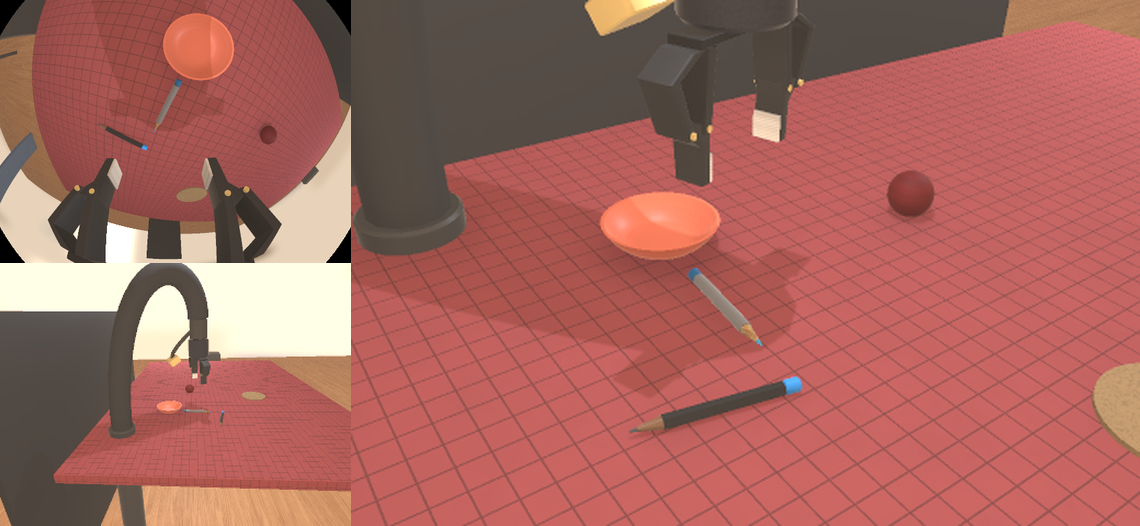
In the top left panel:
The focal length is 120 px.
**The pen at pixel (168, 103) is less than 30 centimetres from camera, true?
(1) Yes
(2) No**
1

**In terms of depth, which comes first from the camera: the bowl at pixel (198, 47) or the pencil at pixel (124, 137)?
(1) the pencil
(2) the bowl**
2

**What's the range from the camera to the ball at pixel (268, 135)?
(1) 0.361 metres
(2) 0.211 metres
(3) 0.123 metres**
2

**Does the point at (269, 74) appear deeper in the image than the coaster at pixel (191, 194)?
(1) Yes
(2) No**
2

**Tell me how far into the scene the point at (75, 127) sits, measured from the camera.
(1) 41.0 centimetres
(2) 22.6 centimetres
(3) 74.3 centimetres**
2

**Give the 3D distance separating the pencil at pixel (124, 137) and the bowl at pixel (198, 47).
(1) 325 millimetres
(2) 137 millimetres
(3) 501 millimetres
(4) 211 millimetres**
4

